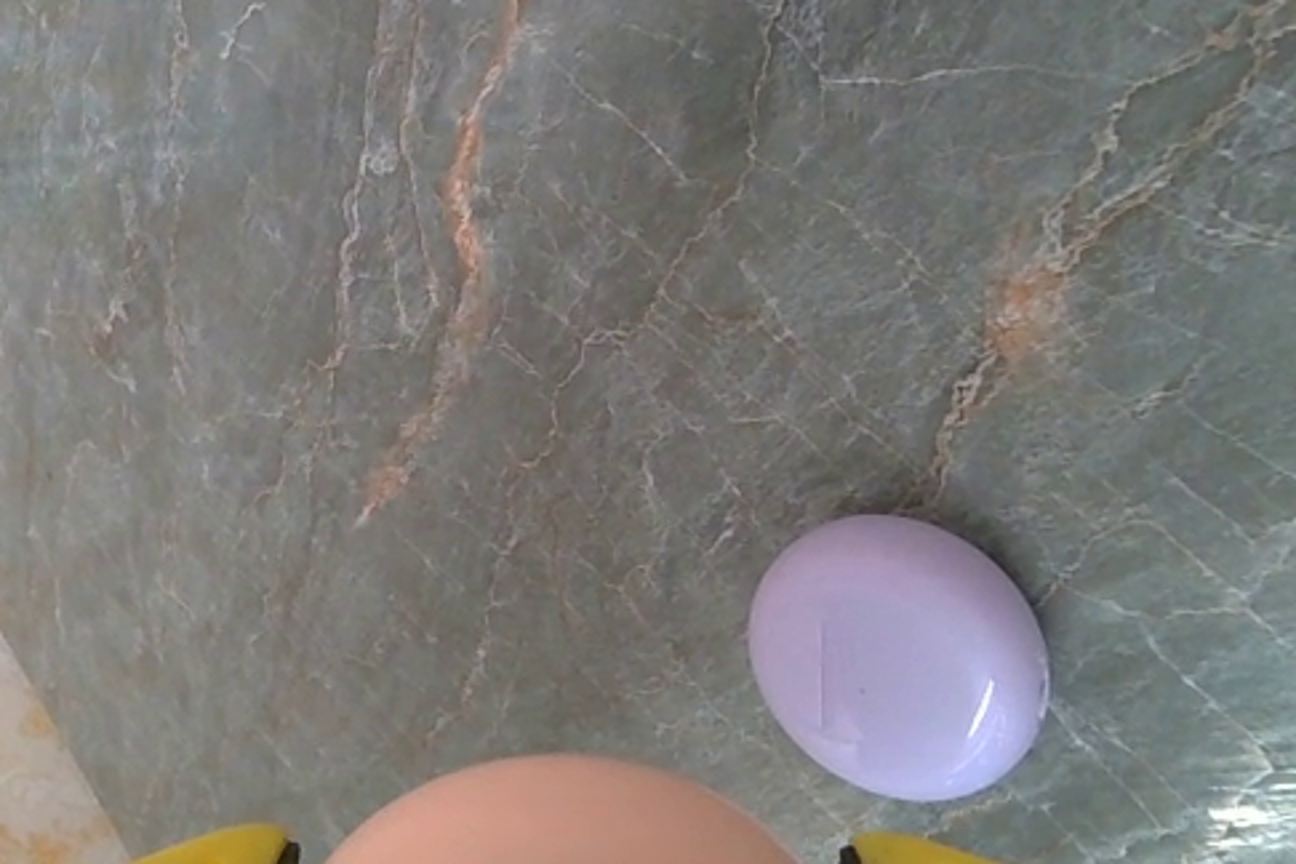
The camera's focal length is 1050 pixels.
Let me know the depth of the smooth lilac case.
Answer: 0.161 meters
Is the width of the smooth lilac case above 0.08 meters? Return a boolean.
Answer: false
